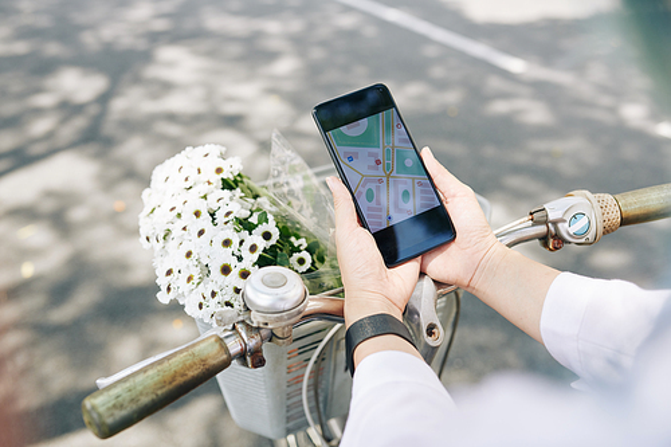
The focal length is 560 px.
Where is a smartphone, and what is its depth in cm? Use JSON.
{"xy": [384, 173], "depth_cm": 52.9}
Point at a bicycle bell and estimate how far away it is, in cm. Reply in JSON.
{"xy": [275, 301], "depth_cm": 38.5}
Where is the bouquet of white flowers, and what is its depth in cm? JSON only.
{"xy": [218, 231], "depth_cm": 47.6}
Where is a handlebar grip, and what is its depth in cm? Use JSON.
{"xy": [155, 387], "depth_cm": 35.7}
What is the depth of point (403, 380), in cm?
37.0
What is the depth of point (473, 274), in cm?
55.3
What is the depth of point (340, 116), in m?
0.515
